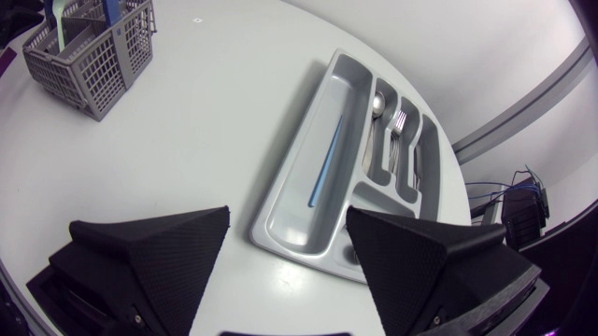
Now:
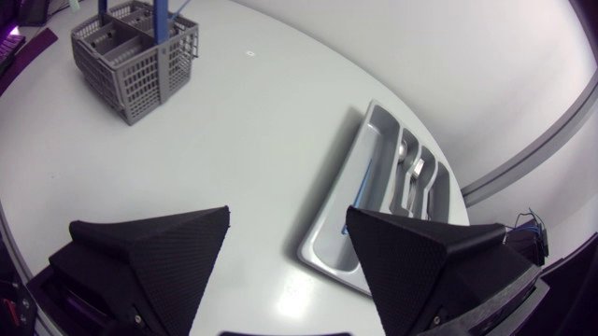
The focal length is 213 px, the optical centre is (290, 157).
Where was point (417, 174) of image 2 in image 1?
[399, 129]
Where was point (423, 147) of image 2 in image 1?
[404, 99]
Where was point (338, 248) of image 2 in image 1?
[305, 227]
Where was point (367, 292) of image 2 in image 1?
[345, 275]
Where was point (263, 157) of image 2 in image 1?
[208, 125]
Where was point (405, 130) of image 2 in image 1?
[379, 80]
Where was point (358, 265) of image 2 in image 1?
[328, 244]
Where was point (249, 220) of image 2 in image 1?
[193, 201]
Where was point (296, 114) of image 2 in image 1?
[248, 73]
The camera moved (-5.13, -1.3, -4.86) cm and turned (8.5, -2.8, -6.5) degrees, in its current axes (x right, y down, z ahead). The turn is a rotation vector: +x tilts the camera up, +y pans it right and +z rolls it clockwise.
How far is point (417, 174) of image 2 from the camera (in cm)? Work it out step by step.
Same point in image 1: (399, 129)
Lens distortion: too large to triangulate
Depth ~ 43.1 cm
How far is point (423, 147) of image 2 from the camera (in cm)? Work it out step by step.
Same point in image 1: (404, 99)
Lens distortion: too large to triangulate
Depth ~ 42.7 cm
